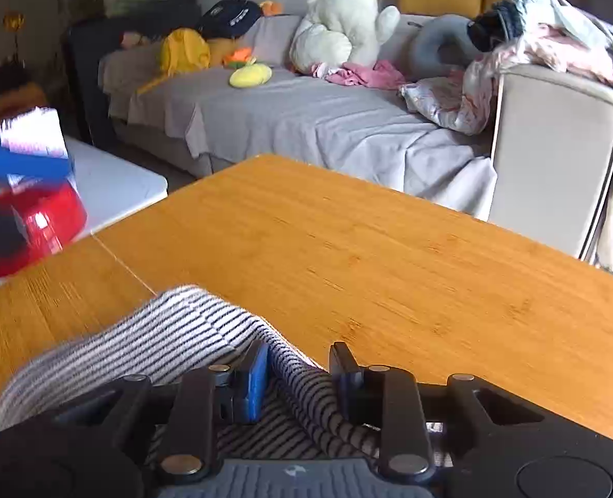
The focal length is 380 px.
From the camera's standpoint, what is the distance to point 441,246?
323 millimetres

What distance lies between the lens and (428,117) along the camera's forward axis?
851mm

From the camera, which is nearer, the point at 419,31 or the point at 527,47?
the point at 527,47

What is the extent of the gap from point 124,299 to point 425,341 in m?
0.23

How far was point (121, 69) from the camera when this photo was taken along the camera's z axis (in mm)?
1955

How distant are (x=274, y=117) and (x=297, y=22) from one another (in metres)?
0.90

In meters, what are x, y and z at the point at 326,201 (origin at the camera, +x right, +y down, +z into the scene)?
(0.021, -0.049, 0.398)

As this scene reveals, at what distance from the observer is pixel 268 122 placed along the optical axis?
1087 millimetres

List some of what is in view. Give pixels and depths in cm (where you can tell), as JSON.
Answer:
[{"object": "red bowl-like container", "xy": [33, 231]}, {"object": "striped garment", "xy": [167, 339], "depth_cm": 15.7}, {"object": "sofa", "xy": [316, 128], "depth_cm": 95.8}, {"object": "wooden bench", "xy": [394, 262], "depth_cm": 30.7}]

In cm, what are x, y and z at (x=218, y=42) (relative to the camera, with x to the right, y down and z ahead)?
(-46.5, -111.6, 182.7)

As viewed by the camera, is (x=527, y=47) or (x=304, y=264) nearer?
(x=304, y=264)

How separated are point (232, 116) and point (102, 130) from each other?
147.4 cm

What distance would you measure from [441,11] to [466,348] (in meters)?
1.43

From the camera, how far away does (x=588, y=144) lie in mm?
506

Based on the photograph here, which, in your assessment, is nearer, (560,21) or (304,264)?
(304,264)

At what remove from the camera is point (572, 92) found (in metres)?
0.49

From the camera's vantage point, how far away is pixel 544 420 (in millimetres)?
61

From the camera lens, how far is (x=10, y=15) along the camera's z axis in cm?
270.6
